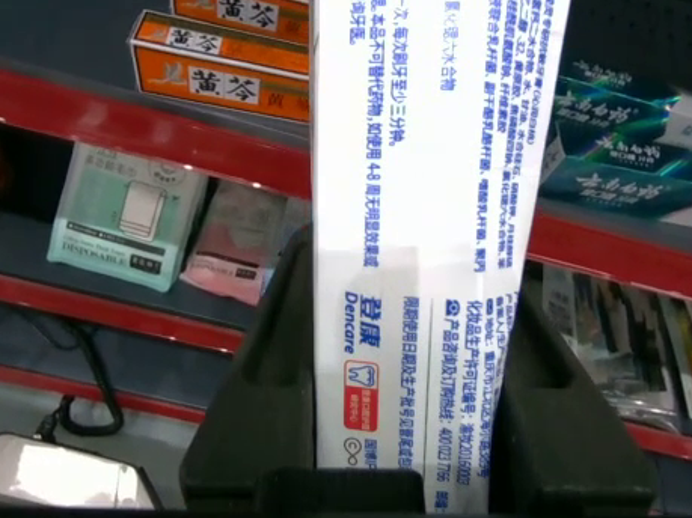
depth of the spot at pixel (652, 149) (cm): 38.6
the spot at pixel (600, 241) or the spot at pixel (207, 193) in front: spot at pixel (600, 241)
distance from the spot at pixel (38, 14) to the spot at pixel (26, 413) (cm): 95.2
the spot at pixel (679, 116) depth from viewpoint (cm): 42.9
